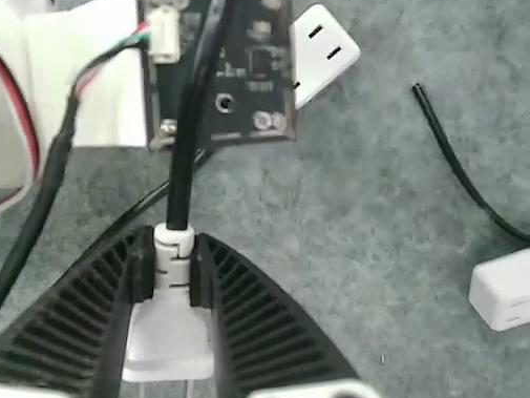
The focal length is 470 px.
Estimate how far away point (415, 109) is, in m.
0.229
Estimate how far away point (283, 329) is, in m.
0.093
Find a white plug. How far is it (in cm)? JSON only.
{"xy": [501, 287], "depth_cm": 21.5}
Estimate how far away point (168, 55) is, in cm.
10.4
